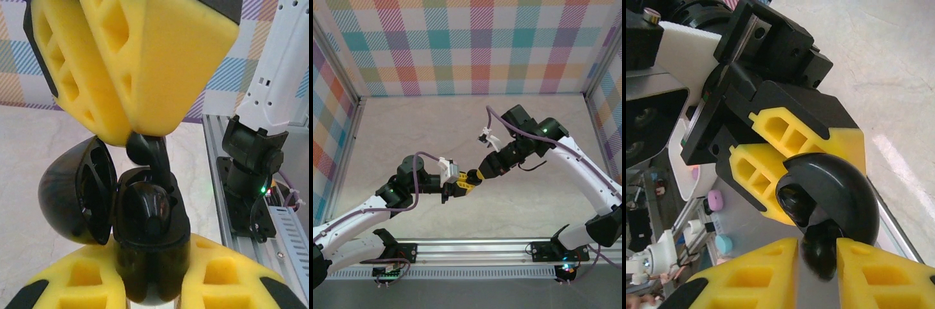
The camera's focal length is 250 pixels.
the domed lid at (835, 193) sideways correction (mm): right by 6
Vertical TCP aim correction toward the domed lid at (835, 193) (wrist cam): up
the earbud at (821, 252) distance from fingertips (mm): 2
